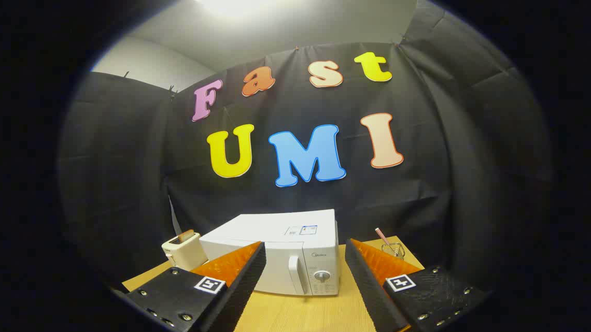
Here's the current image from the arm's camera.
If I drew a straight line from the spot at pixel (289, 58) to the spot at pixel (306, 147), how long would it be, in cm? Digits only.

70.2

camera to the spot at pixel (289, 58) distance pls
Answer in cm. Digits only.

88.0

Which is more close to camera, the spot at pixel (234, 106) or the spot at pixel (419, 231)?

spot at pixel (419, 231)

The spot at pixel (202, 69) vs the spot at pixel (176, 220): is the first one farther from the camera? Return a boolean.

true

